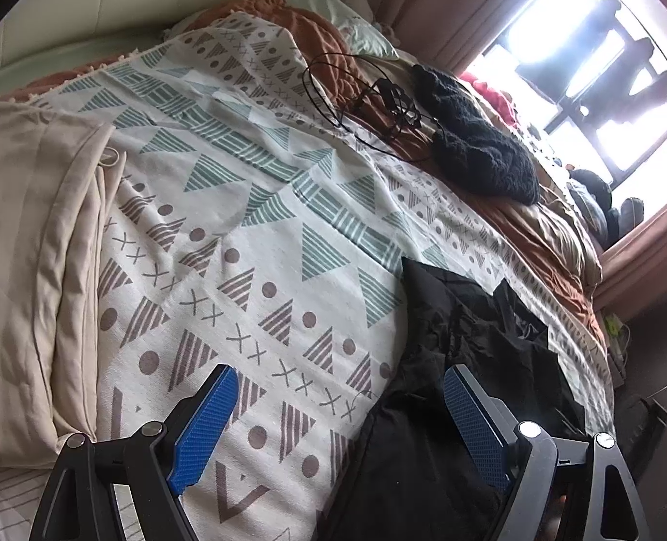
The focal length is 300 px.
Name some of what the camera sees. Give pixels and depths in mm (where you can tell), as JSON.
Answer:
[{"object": "bright window", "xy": [593, 61]}, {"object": "patterned blanket", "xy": [220, 240], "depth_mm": 252}, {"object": "black garment", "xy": [456, 357], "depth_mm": 302}, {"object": "folded beige quilt", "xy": [12, 264]}, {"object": "tangled black cable", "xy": [386, 90]}, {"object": "rust-coloured sheet", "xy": [545, 235], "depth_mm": 747}]

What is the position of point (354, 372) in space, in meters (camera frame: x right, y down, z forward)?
(0.019, 0.092, 0.254)

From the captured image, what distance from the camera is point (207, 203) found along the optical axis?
276 millimetres

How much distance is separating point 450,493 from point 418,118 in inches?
25.66

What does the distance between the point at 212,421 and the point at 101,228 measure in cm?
19.6

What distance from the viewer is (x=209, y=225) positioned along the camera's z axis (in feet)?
0.859

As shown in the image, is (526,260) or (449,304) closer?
(449,304)

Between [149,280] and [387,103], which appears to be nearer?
[149,280]

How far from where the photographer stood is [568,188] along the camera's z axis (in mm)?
1329

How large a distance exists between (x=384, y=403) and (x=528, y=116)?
2.209 meters

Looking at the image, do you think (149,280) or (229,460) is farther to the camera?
(149,280)

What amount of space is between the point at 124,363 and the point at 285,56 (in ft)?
1.925

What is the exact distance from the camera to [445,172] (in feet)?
2.090

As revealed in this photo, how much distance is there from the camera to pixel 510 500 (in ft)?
0.137

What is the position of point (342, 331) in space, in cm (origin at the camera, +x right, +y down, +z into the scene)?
(0.9, 5.8, 27.7)

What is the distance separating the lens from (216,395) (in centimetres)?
9.4

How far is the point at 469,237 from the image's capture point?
0.543 metres

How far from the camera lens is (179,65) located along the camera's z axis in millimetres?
390
